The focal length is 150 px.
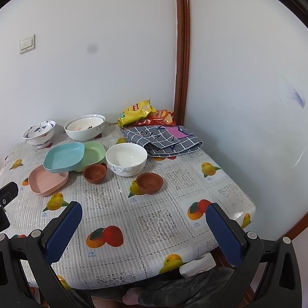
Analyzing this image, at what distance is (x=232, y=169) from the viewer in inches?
22.80

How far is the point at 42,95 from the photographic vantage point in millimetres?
527

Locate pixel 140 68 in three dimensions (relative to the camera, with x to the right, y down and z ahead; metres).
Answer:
(-0.063, -0.447, 0.673)

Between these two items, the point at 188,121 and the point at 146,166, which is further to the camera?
the point at 188,121

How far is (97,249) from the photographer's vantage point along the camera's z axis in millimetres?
241

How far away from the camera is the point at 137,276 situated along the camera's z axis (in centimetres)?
20.9

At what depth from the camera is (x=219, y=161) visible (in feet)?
2.151

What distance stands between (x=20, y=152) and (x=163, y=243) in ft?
2.389

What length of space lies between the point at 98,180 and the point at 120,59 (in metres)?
0.595

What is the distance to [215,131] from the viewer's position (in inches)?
25.35

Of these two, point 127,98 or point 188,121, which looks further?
point 188,121

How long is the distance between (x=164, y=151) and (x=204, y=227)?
0.963 ft

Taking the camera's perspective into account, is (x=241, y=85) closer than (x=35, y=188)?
No

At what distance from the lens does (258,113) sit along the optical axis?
41.1 cm

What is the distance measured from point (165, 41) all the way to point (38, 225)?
94.9 centimetres

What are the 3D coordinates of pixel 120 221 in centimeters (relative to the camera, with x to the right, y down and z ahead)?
(-7.5, 15.5, 30.6)

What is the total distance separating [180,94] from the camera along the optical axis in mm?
794
